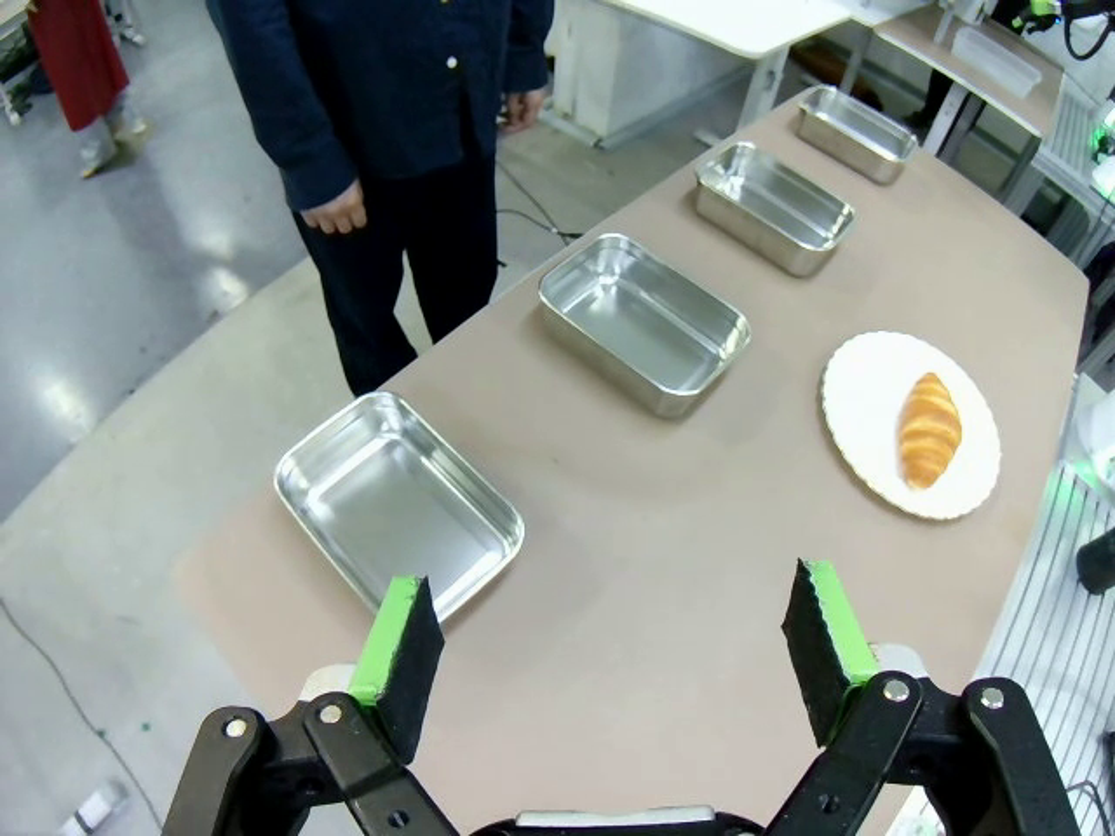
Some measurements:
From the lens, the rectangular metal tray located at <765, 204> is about 0.740 metres away.
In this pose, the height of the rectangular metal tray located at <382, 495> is 0.047 metres.
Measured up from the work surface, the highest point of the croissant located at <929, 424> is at 0.041 metres.
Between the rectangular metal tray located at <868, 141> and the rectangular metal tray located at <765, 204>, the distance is 0.317 metres.
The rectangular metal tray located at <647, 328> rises 0.053 metres from the work surface.
